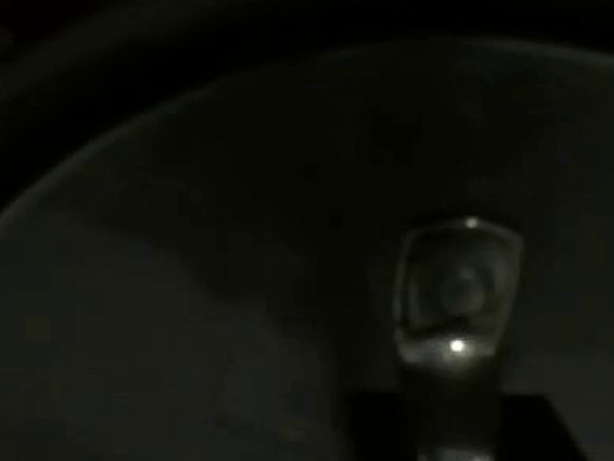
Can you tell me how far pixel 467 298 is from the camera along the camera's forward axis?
167 millimetres

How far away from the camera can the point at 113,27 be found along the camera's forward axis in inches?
4.90

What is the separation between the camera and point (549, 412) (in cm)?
15.9

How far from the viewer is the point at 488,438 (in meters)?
0.163

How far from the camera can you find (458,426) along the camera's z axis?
0.163m

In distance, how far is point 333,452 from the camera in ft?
0.656

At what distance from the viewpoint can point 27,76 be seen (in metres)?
0.127
